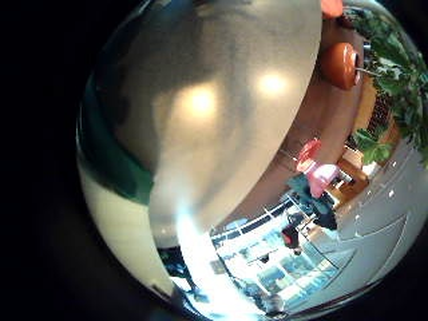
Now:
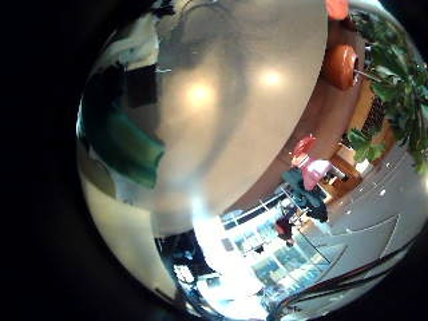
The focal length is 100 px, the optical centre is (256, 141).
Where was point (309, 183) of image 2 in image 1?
[316, 190]
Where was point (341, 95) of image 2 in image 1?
[344, 95]
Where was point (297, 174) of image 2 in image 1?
[303, 181]
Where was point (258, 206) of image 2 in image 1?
[262, 215]
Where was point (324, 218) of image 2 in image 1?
[332, 225]
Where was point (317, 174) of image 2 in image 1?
[324, 180]
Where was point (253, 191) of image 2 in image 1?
[257, 200]
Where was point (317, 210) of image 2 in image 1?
[325, 217]
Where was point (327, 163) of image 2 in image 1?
[333, 168]
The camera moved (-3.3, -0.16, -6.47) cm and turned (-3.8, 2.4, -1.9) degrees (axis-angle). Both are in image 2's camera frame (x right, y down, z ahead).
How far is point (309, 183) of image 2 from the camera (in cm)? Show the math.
In image 1: (316, 190)
Lens distortion: too large to triangulate
Depth ≈ 109.5 cm
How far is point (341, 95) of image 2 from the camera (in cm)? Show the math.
In image 1: (344, 95)
Lens distortion: too large to triangulate
Depth ≈ 187.0 cm
